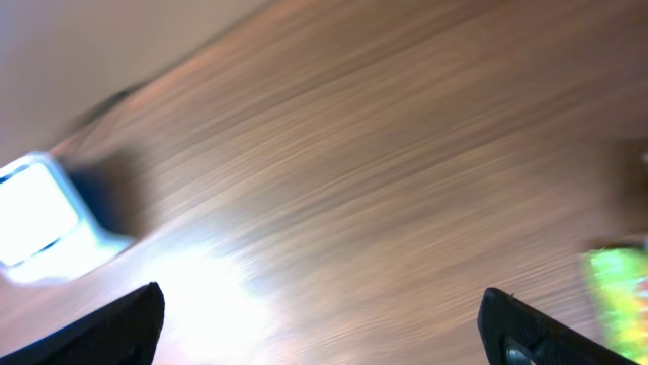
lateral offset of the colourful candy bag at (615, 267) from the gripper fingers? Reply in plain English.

The sideways correction needed to align the end effector with the colourful candy bag at (615, 267) is 0.242 m right.

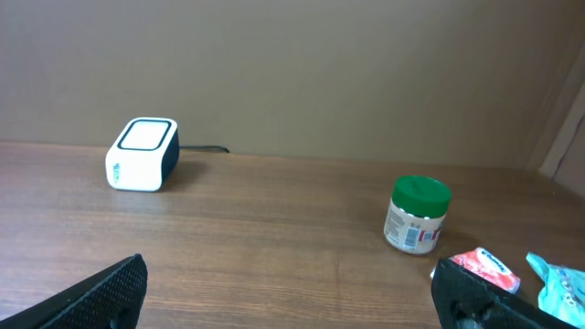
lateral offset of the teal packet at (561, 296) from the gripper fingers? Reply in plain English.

The sideways correction needed to align the end effector with the teal packet at (561, 296) is 0.272 m right.

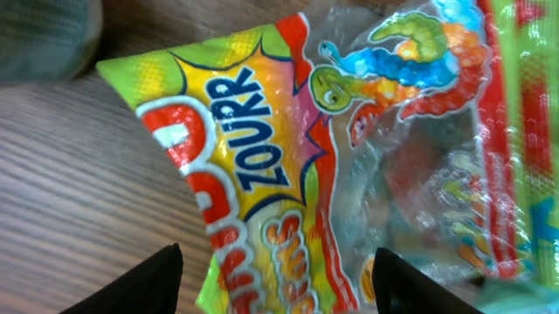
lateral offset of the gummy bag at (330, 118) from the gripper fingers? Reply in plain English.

The sideways correction needed to align the end effector with the gummy bag at (330, 118) is 0.019 m right.

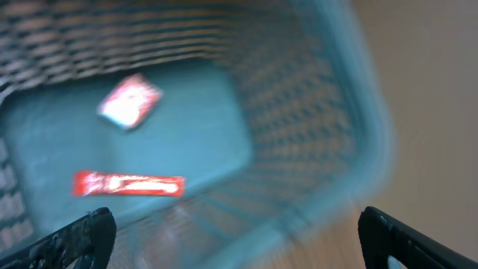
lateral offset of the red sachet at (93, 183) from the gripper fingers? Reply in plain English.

The sideways correction needed to align the end effector with the red sachet at (93, 183) is 0.215 m left.

